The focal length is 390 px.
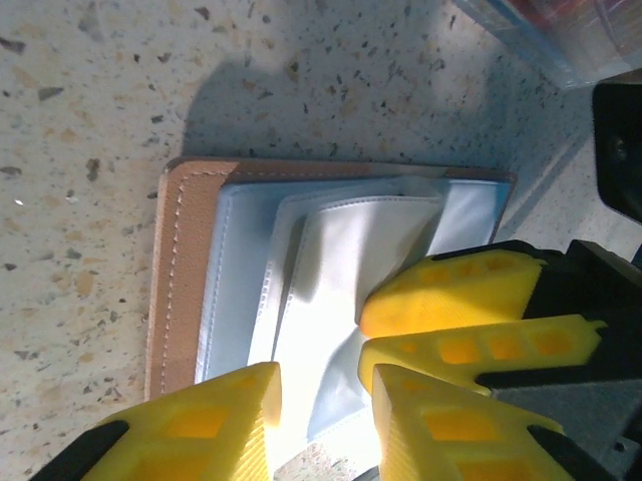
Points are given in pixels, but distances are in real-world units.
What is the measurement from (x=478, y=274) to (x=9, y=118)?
135mm

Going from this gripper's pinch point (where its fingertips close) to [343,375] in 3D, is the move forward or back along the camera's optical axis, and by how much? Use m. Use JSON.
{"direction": "forward", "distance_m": 0.055}

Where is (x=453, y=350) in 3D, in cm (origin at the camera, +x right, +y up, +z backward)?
(3.7, -3.1, -10.9)

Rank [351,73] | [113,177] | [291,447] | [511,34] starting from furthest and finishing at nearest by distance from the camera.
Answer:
[291,447], [511,34], [351,73], [113,177]

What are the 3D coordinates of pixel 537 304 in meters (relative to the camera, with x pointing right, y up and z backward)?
(0.076, -0.023, -0.136)

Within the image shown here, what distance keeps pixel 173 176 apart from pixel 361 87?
2.16 inches

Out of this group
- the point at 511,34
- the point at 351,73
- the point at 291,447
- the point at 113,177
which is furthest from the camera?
the point at 291,447

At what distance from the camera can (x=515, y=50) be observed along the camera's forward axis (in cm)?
13.9

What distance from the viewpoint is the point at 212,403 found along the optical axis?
0.229 ft

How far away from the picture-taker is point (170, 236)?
3.36 inches

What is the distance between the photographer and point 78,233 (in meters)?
0.08

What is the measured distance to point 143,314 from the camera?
9.3cm

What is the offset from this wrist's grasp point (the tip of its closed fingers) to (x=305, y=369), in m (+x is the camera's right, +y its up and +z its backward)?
(-0.006, -0.009, -0.039)

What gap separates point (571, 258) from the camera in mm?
146

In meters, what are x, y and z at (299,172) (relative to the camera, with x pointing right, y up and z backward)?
(-0.005, 0.017, -0.100)

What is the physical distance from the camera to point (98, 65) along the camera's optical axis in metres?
0.07

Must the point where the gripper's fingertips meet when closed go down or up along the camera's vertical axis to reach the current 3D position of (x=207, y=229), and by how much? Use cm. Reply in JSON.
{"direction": "up", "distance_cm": 3.7}

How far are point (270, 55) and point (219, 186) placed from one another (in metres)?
0.03

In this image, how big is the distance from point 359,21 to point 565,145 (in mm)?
167

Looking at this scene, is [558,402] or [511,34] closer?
[558,402]

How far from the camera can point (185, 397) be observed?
0.07 meters

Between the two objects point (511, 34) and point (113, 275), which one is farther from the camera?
point (511, 34)

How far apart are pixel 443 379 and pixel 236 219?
0.214ft

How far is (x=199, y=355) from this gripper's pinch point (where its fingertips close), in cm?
3.6

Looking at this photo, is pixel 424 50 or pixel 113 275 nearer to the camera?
pixel 113 275

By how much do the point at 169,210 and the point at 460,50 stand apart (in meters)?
0.10

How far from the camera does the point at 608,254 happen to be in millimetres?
140
